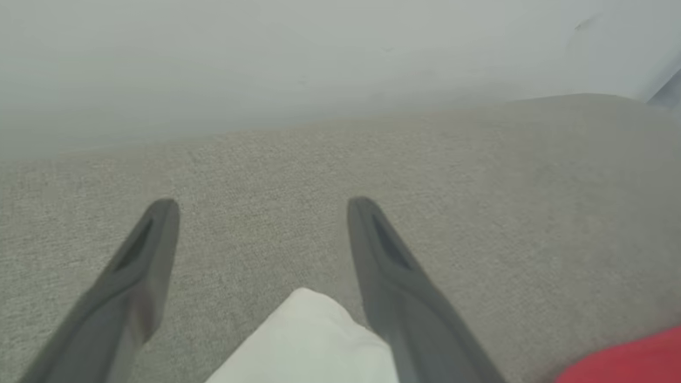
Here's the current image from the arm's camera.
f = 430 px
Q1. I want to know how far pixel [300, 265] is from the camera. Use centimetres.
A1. 24.2

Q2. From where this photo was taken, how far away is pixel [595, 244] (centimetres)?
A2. 33.7

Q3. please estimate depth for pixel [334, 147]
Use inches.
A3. 13.1

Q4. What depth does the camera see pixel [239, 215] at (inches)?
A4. 10.1

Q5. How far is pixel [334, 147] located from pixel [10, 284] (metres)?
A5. 0.226

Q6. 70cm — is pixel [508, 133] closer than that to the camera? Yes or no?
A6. Yes

